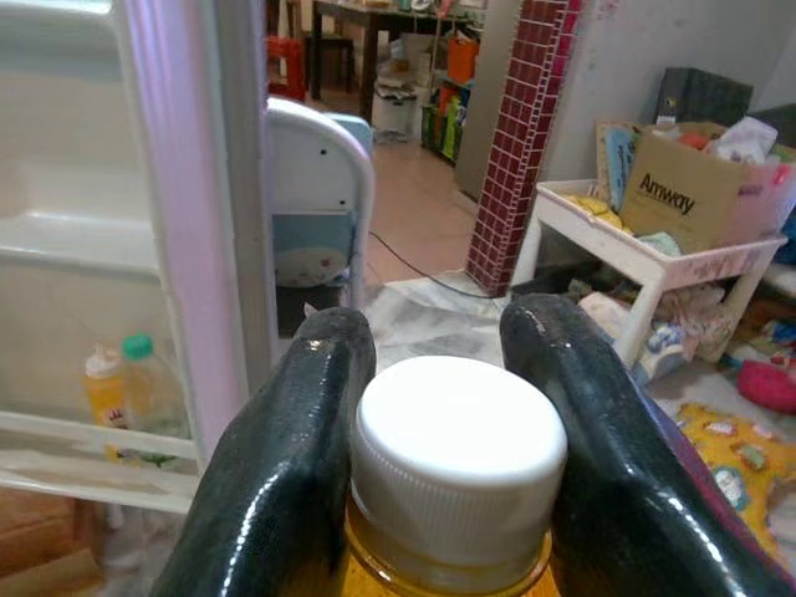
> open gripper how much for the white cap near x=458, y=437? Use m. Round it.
Around 0.03 m across.
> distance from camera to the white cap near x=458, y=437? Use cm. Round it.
The depth is 6 cm.
